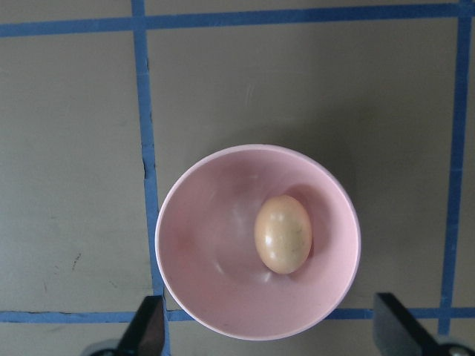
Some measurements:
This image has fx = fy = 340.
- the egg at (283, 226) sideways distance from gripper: 19 millimeters to the right
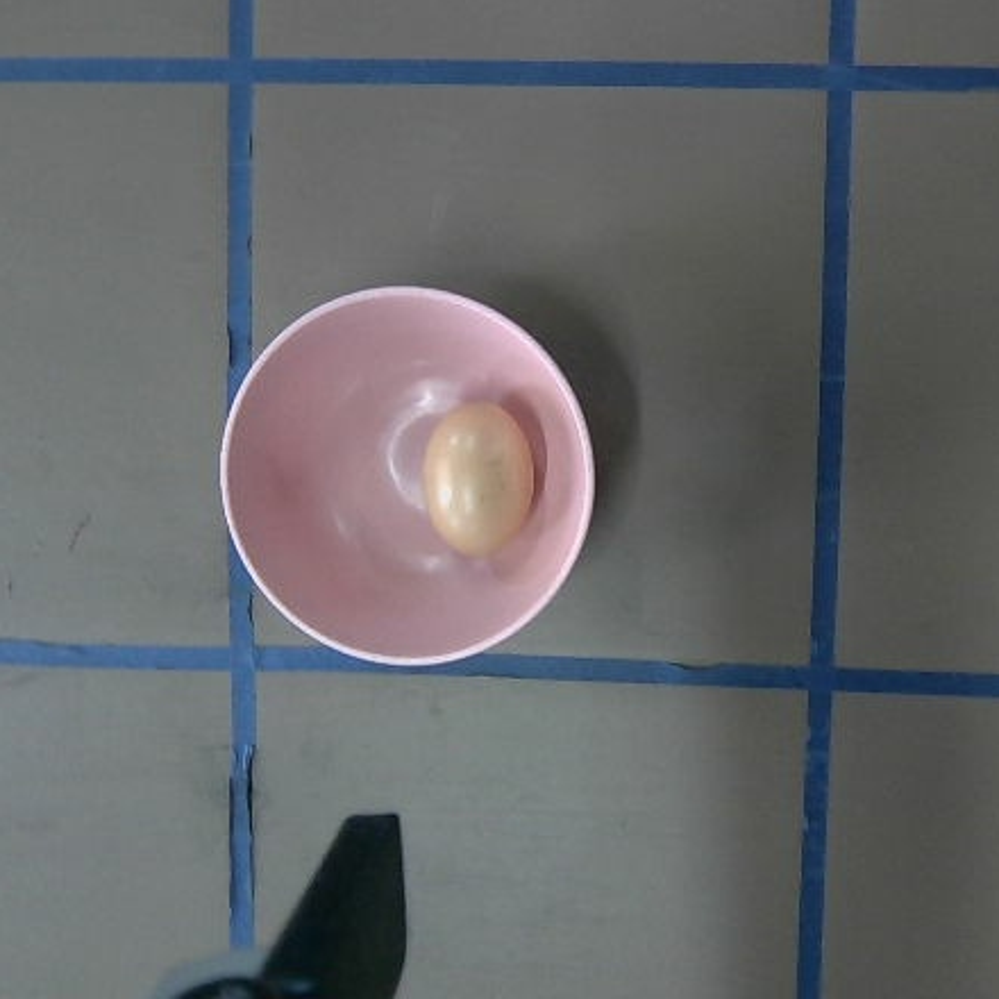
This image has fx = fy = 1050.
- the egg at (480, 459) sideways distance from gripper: 71 millimeters to the left
